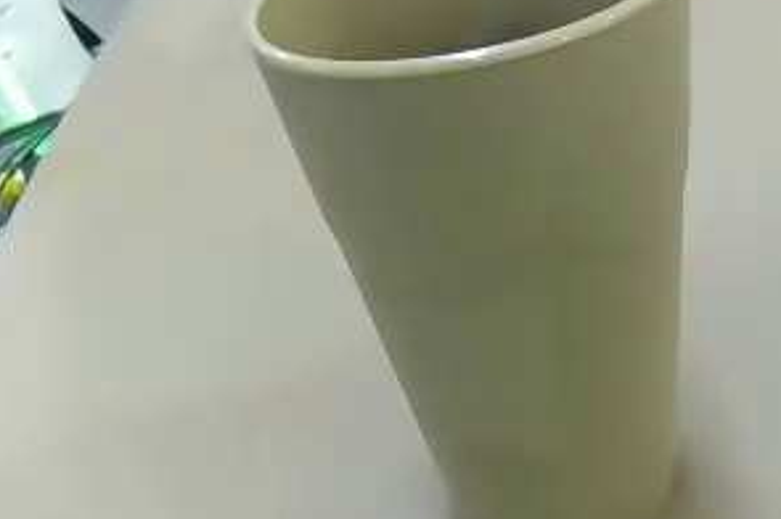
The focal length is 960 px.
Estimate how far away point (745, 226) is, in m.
0.355
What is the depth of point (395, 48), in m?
0.212
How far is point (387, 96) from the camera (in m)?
0.148
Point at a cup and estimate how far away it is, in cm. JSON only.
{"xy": [504, 221], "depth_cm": 16.7}
